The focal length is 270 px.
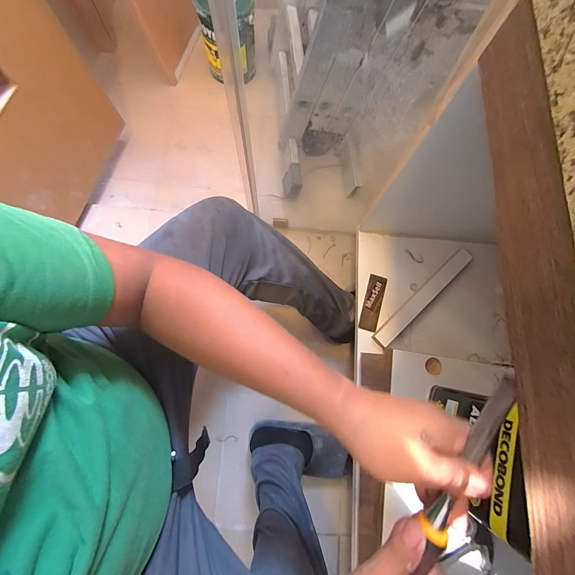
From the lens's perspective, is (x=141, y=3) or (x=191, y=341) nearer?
(x=191, y=341)

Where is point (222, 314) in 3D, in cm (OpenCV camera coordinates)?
(-6.3, 2.6, 26.1)

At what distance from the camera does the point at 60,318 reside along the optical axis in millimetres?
214

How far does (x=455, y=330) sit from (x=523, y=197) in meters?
0.497

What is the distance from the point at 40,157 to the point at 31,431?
27.67 inches

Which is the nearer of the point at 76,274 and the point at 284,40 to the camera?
the point at 76,274

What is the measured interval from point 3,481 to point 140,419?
13.1 cm

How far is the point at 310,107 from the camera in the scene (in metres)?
0.708

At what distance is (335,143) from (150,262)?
0.749 meters

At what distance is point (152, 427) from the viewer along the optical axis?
1.000 feet

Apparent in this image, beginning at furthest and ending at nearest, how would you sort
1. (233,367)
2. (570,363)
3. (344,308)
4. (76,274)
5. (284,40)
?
1. (284,40)
2. (344,308)
3. (233,367)
4. (76,274)
5. (570,363)

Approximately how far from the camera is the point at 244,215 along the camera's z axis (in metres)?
0.482

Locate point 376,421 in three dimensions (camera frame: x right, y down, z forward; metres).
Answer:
(0.071, 0.107, 0.216)

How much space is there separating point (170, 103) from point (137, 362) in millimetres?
958

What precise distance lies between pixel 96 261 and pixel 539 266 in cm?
34.5

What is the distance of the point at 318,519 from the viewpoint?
653 mm

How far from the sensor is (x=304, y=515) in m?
0.458

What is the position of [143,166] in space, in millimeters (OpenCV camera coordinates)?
(-464, -389, 874)

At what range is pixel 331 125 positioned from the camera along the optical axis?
0.765 m

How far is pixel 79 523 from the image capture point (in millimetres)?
198

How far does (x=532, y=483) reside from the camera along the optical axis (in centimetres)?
19.5

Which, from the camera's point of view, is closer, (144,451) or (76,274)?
(76,274)

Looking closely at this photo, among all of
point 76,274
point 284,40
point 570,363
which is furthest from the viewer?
point 284,40
